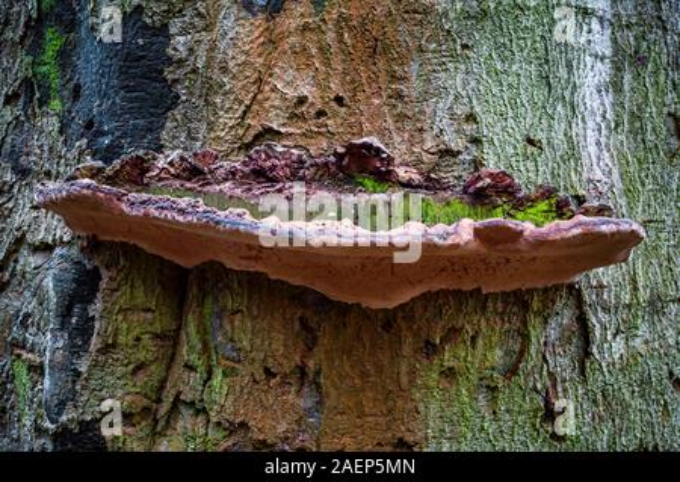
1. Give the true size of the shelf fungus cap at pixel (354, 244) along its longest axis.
0.300 m
